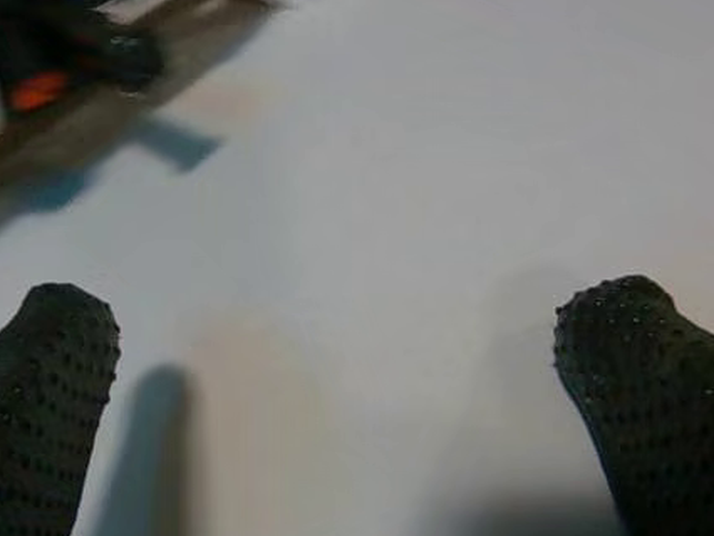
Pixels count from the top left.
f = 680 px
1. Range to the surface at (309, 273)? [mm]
Somewhere near 123 mm.
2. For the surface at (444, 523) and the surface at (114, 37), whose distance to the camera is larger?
The more distant is the surface at (114, 37).
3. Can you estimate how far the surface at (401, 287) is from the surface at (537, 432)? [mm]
About 33 mm, straight-line.
